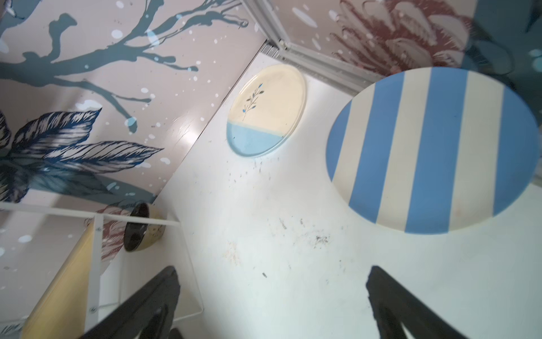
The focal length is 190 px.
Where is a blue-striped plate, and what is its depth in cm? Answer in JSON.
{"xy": [432, 152], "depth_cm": 21.9}
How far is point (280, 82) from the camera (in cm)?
41.3
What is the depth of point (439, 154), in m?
0.215
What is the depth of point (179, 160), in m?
0.620
